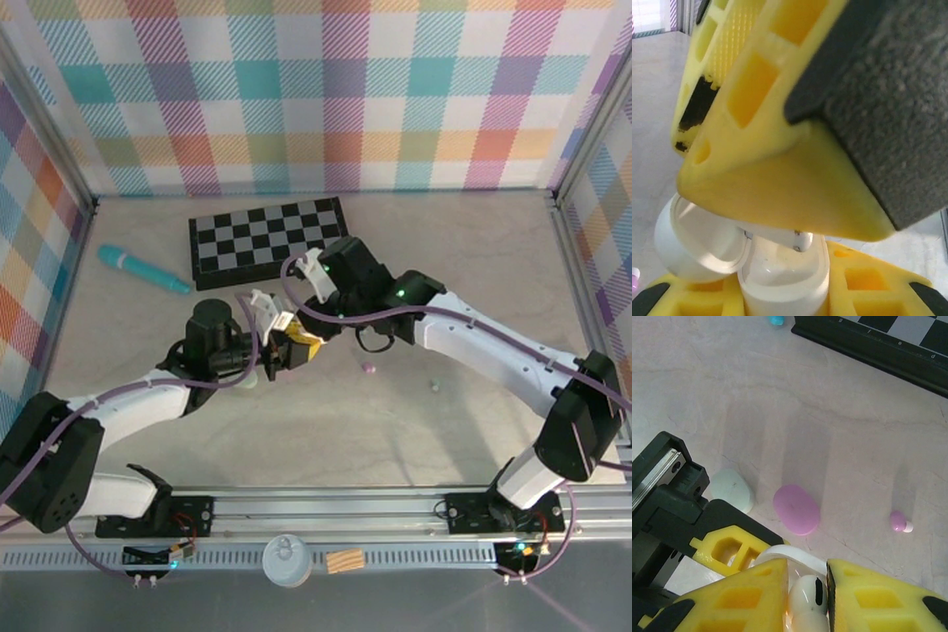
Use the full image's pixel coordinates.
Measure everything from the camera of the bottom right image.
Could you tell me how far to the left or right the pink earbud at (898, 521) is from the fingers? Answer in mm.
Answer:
98 mm to the right
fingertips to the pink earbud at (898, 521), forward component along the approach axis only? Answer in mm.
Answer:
approx. 155 mm
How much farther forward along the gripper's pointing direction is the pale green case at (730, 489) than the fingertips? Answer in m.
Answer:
approx. 0.192 m
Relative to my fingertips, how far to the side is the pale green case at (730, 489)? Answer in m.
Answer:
0.086 m to the left
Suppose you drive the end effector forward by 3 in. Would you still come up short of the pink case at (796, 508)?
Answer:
yes
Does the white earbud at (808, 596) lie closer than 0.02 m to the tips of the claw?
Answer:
yes
